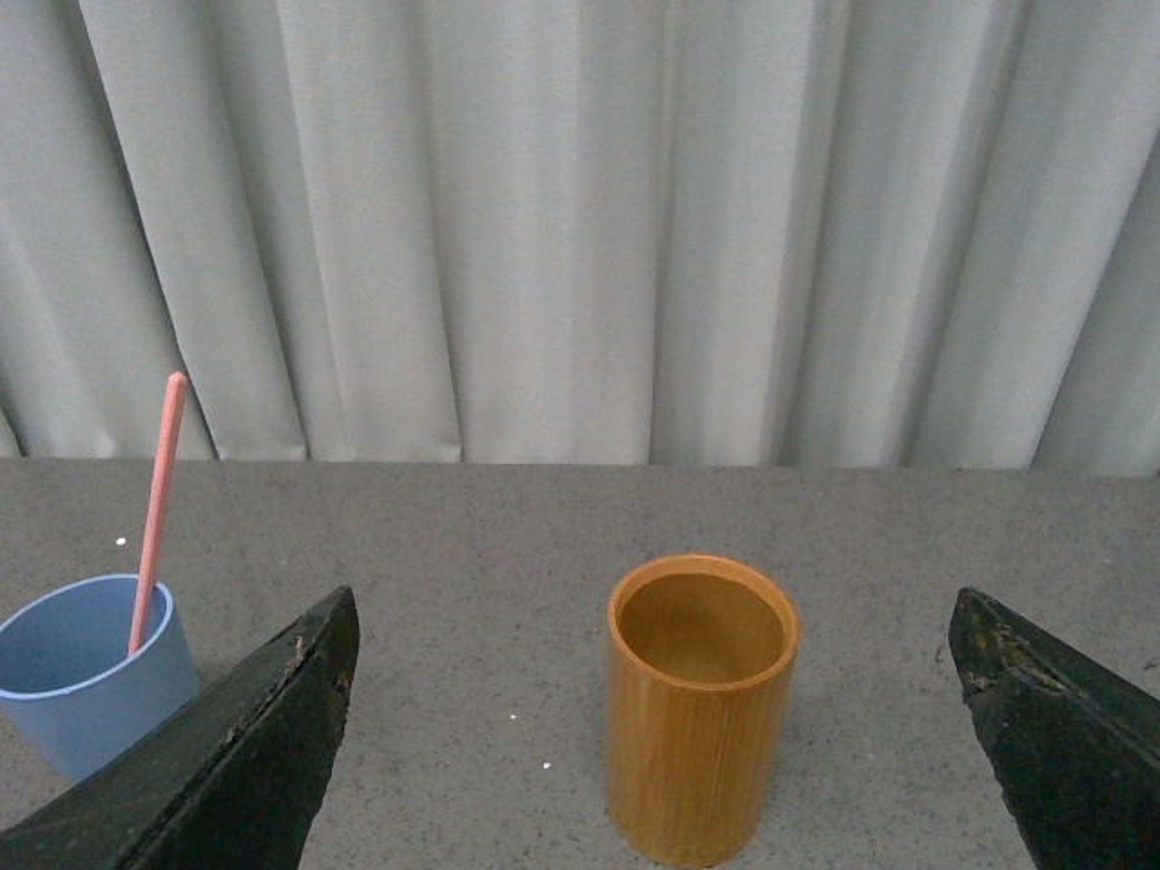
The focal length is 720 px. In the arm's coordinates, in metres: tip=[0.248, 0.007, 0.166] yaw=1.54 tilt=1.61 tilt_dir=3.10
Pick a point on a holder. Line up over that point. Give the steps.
Holder: pixel (702, 705)
Going straight down, the gripper lands: below the image
Error right in the image ≈ 0.036 m
Error up in the image ≈ 0.129 m
Image right, in the arm's axes = (cos(yaw), sin(yaw)) = (cos(1.54), sin(1.54)) = (0.031, 1.000)
Image up, in the arm's axes = (-sin(yaw), cos(yaw)) = (-1.000, 0.031)
Move = error right × image right + error up × image up = 0.036 × (0.031, 1.000) + 0.129 × (-1.000, 0.031) = (-0.128, 0.040) m
New position = tip + move = (0.248, 0.007) + (-0.128, 0.040) = (0.120, 0.047) m
Length of the move = √((-0.128)² + 0.040²) = 0.134 m
Already lined up (within 0.02 m)? 0.134 ≥ 0.02, so no
